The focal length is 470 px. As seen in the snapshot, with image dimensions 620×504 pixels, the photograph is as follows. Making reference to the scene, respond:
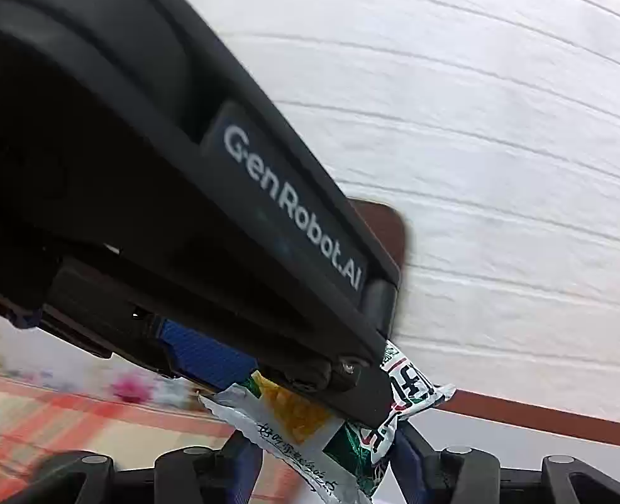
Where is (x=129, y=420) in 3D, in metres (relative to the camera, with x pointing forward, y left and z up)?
(0.409, 0.177, -0.158)

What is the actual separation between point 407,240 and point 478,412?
0.681 feet

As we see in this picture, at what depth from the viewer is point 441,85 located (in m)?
0.464

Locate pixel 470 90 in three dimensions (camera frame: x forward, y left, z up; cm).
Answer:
(46.3, -16.8, 17.8)

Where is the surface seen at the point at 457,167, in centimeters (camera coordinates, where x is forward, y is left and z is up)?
(46.9, -15.3, 9.1)

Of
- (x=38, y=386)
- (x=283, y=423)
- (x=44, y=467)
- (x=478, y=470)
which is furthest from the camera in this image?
(x=38, y=386)

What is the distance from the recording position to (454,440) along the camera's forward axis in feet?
0.956

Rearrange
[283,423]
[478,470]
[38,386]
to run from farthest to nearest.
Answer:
[38,386], [283,423], [478,470]

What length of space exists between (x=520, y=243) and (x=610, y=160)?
0.162 m

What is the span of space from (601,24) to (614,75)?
7.0cm

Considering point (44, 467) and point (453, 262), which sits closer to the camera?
point (44, 467)

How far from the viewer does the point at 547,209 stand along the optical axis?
1.532 ft

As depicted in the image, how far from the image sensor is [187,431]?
0.406 metres

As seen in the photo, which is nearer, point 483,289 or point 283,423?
point 283,423

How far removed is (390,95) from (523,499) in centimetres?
44.6

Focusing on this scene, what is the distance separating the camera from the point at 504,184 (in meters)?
0.468

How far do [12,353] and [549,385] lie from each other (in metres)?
0.641

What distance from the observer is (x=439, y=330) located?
1.569 ft

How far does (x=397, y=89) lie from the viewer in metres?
0.466

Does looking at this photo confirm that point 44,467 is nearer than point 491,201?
Yes

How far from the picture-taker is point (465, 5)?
17.99 inches

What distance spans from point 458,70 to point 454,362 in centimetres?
31.8

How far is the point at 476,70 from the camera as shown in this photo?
461 mm
